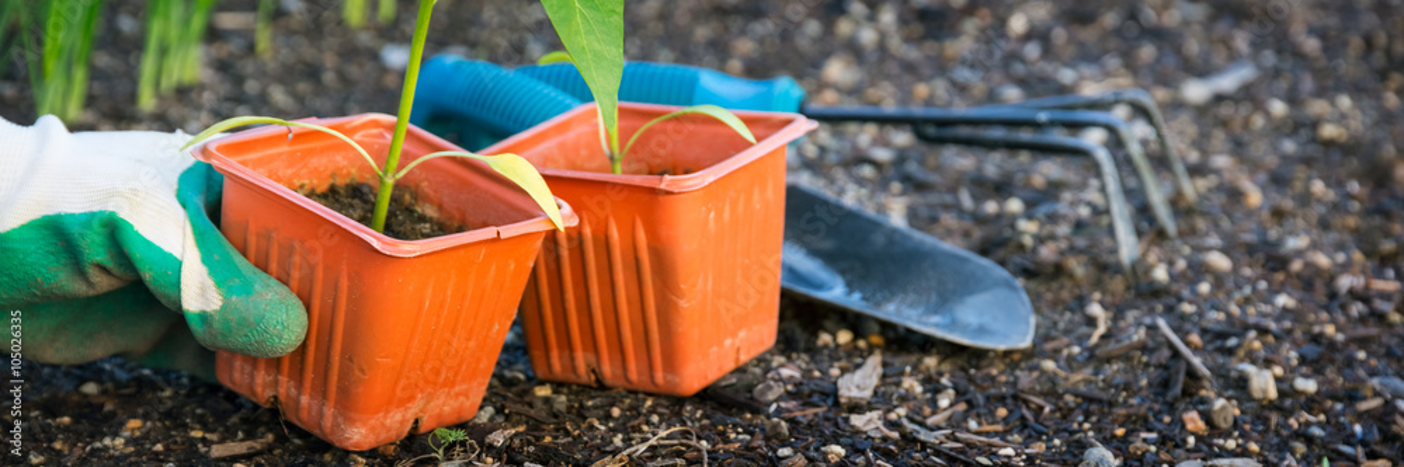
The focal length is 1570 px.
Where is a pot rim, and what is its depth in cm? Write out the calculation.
Pixel: (350, 225)
Edges: (193, 149), (574, 225)
Size in the image = sqrt((574 - 193)^2 + (225 - 149)^2) = 389 px
Actual size: about 10.0 cm
Depth = focal length * actual size / size in the image = 1570 * 10.0 / 389 = 40.4 cm
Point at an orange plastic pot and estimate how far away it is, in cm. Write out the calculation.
Pixel: (376, 281)
Edges: (278, 129), (464, 418)
Size in the image = sqrt((464 - 278)^2 + (418 - 129)^2) = 344 px
Actual size: about 9.2 cm
Depth = focal length * actual size / size in the image = 1570 * 9.2 / 344 = 42.0 cm
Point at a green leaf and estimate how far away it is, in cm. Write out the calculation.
Pixel: (281, 122)
Edges: (186, 142), (369, 154)
Size in the image = sqrt((369 - 186)^2 + (154 - 142)^2) = 183 px
Actual size: about 4.6 cm
Depth = focal length * actual size / size in the image = 1570 * 4.6 / 183 = 39.5 cm
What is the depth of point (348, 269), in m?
0.403
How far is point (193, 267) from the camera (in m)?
0.409
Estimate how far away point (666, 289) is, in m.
0.455
